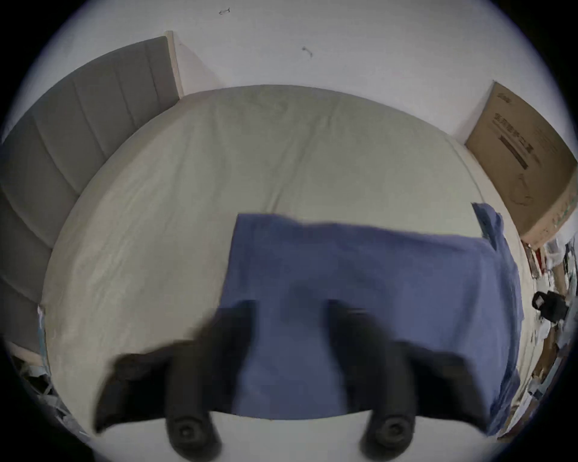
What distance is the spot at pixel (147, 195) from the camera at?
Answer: 20.0 cm
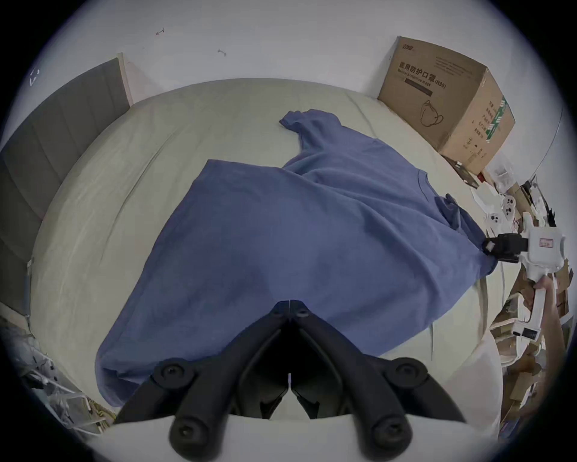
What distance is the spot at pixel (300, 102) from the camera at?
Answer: 43.9 cm
